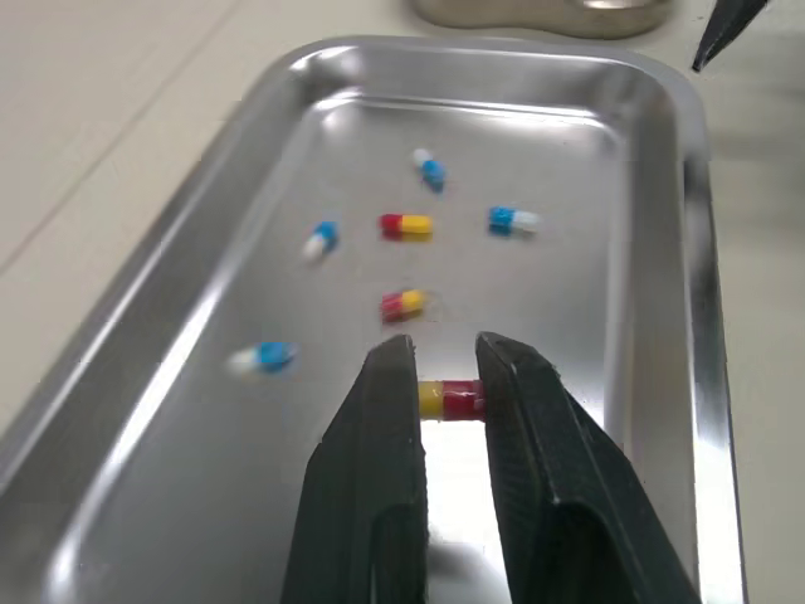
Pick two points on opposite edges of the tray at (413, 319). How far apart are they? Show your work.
Actual size ≈ 20.9 cm
Endpoints: (88, 321), (720, 319)
Size in pixels = √((720 - 88)² + (321 - 319)²) = 632 px
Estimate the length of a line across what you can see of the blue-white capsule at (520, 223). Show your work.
Actual size ≈ 2.0 cm
Endpoints: (489, 218), (538, 226)
Size in pixels = √((538 - 489)² + (226 - 218)²) = 50 px
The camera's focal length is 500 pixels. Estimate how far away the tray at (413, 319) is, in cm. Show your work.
Distance from the camera = focal length · actual size / size in pixels = 500 · 20.9 / 632 = 16.5 cm
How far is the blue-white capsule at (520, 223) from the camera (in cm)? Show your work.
Distance from the camera = focal length · actual size / size in pixels = 500 · 2.0 / 50 = 20.0 cm
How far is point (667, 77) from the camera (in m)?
0.22
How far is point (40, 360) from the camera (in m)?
0.19
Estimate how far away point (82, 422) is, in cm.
16.2
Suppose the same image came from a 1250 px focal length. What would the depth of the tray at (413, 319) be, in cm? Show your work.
Distance from the camera = focal length · actual size / size in pixels = 1250 · 20.9 / 632 = 41.3 cm
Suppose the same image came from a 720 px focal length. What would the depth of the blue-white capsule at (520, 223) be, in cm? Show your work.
Distance from the camera = focal length · actual size / size in pixels = 720 · 2.0 / 50 = 28.8 cm
